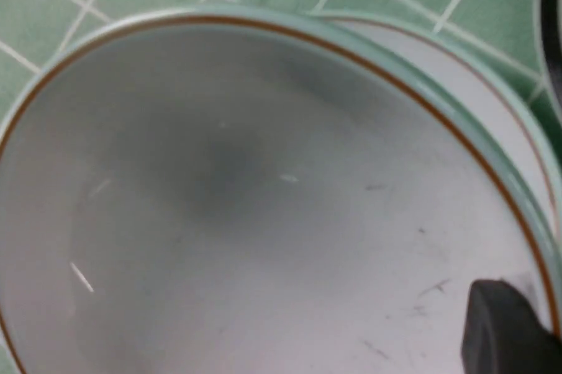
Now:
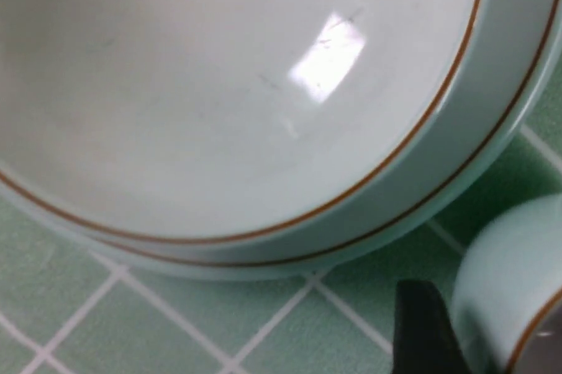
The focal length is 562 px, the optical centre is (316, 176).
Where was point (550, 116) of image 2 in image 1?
out of view
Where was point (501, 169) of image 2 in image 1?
hidden
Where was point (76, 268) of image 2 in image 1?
out of view
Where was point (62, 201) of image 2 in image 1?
out of view
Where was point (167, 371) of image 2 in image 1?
out of view
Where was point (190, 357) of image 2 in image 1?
out of view
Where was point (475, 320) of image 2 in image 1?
out of view
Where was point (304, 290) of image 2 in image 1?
out of view
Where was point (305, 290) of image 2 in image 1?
out of view
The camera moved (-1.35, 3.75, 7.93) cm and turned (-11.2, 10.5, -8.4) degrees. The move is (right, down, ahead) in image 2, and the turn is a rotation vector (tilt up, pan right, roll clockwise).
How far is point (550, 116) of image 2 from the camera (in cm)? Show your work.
Same point in image 1: out of view, so can't triangulate
Depth ~ 16.9 cm
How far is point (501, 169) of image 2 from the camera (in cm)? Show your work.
Same point in image 1: hidden, so can't triangulate
Depth ~ 17.2 cm
